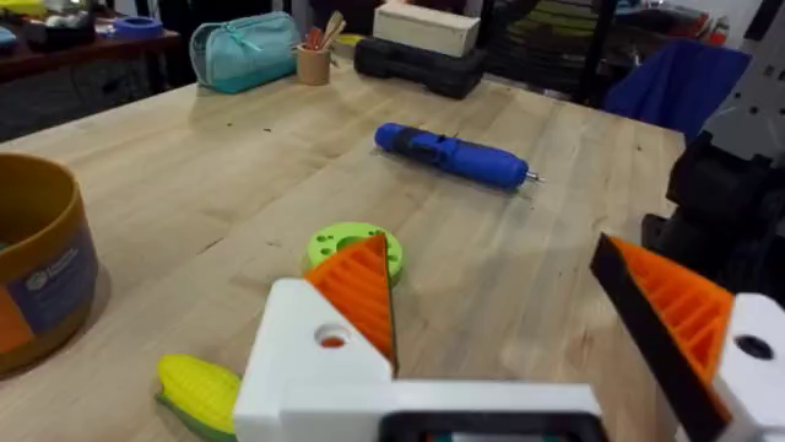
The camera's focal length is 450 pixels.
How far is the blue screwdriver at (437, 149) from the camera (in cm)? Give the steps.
Actual size ≈ 23.4 cm
Edge pixels: (376, 130), (539, 181)
Apparent size = √((539 - 376)² + (181 - 130)²) = 171 px
Depth = focal length · actual size / apparent size = 450 · 23.4 / 171 = 61.6 cm
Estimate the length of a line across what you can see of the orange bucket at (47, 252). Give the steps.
Actual size ≈ 13.3 cm
Edge pixels: (49, 161), (49, 352)
Apparent size = 352 - 161 = 191 px
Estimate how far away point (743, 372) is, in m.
0.104
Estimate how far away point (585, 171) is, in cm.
65.8
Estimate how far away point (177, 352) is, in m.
0.321
